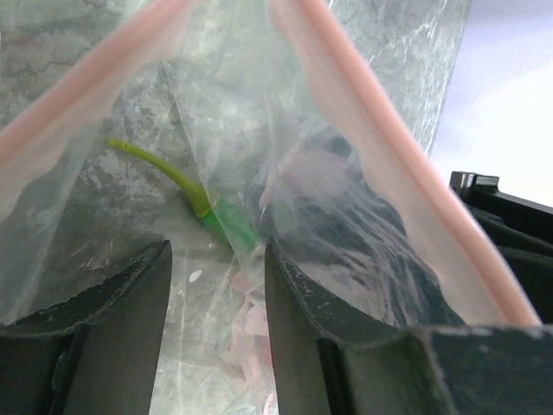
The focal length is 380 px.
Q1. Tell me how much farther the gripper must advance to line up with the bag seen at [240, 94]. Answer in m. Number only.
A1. 0.06

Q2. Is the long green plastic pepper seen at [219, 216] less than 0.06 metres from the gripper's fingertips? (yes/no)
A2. Yes.

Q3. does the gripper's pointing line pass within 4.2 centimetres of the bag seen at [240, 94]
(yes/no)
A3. Yes.

